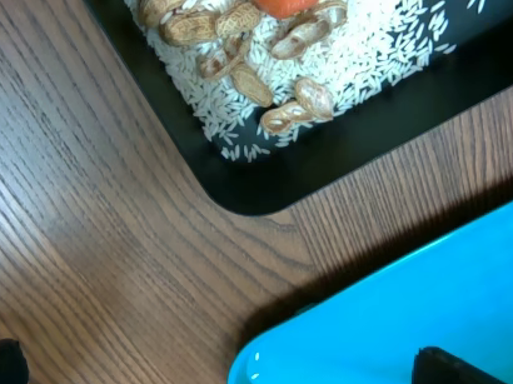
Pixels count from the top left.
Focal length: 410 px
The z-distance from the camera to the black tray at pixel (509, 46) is 6.7 inches.
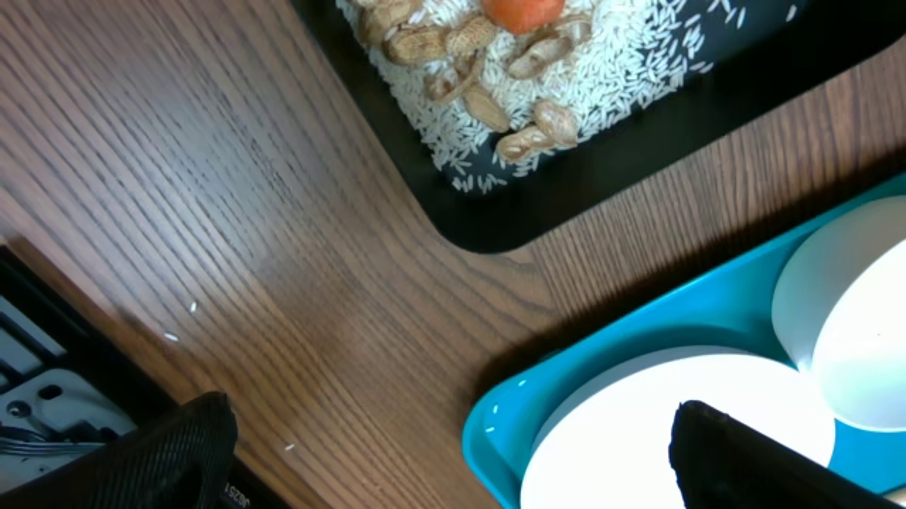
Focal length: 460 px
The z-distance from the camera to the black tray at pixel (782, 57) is 6.9 inches.
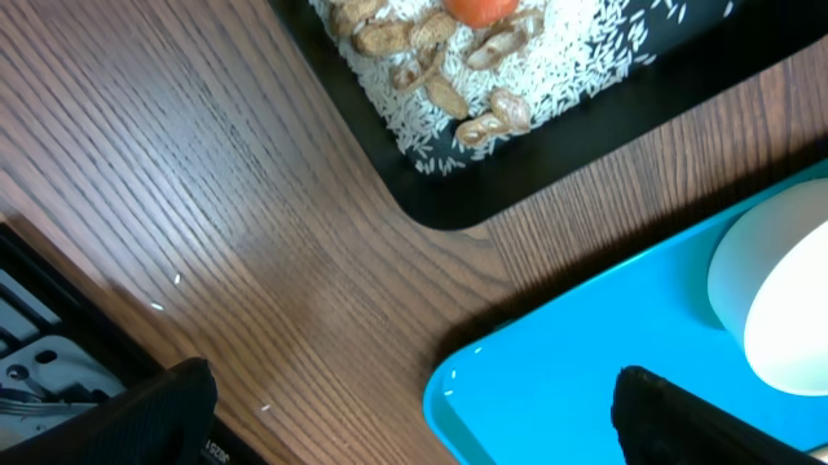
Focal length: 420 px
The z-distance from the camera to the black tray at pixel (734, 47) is 6.7 inches.
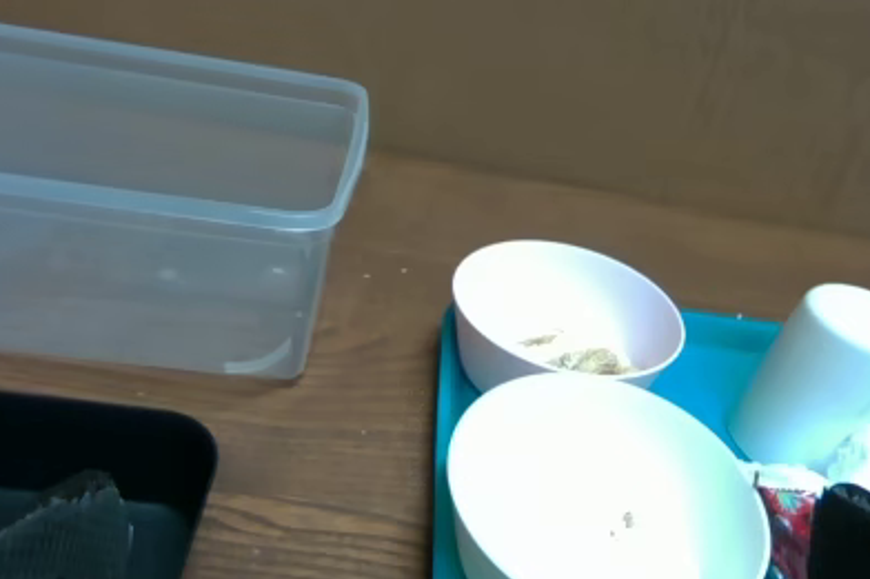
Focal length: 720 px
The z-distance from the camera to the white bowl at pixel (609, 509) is 12.0 inches.
